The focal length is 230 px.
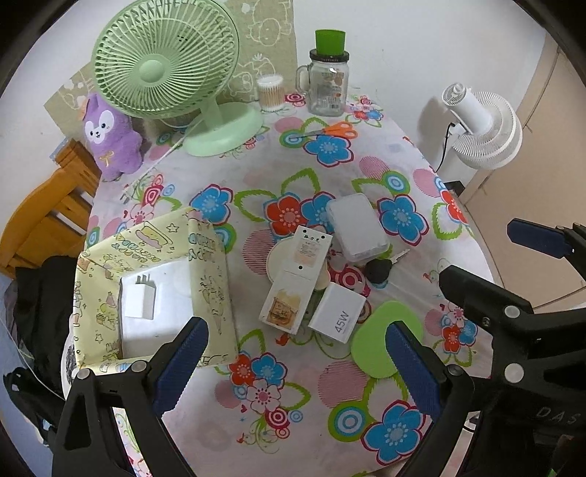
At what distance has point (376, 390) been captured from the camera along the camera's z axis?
0.218 metres

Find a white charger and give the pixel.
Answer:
(140, 298)

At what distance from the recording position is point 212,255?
0.234 meters

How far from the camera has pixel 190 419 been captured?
0.211 m

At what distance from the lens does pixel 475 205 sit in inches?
40.58

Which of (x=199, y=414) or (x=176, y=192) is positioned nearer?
(x=199, y=414)

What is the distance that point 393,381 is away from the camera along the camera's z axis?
0.722 feet

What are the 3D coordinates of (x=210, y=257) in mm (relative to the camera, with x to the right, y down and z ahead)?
(-89, 1, 224)

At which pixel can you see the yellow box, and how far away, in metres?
(211,279), 0.209 metres

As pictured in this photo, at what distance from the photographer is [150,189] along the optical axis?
0.350m

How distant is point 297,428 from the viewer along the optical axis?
20.7cm

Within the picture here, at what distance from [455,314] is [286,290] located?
22.9cm

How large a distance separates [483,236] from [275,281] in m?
1.447

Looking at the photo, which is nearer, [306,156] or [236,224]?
[236,224]

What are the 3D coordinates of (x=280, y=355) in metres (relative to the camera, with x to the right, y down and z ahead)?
(-0.017, 0.115, 0.242)

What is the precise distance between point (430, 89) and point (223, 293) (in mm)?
820

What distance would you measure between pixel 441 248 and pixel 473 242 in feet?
0.243

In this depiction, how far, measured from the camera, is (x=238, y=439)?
0.663 ft

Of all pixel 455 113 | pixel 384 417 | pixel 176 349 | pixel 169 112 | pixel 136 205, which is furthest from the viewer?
pixel 455 113
